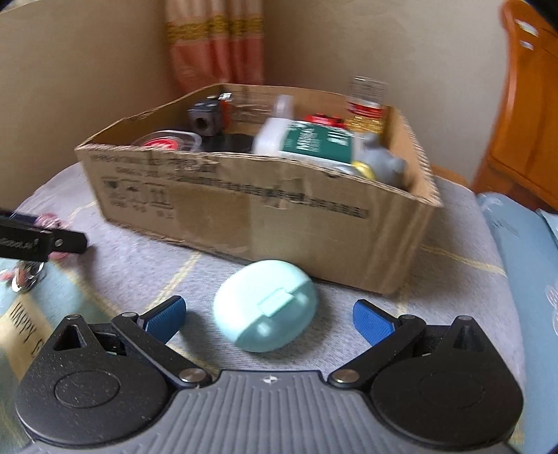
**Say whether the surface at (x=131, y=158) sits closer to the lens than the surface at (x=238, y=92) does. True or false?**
True.

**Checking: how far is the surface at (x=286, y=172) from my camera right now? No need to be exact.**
12 cm.

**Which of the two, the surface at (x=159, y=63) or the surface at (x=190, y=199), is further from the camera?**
The surface at (x=159, y=63).

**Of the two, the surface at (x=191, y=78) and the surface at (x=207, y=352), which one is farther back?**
The surface at (x=191, y=78).

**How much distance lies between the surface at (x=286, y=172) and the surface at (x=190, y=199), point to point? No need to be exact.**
6 cm.

